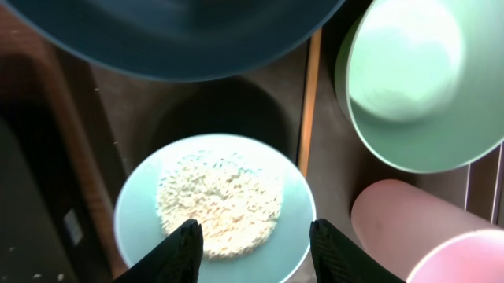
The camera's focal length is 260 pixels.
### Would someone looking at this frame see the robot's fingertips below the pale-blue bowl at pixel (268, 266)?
No.

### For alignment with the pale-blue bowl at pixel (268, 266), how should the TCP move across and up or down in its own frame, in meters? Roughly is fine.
Move 0.01 m right and 0.08 m down.

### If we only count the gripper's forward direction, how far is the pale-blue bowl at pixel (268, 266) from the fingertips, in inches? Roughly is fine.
I'd say 2 in.

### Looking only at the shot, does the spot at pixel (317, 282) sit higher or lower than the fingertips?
The spot at pixel (317, 282) is lower in the shot.

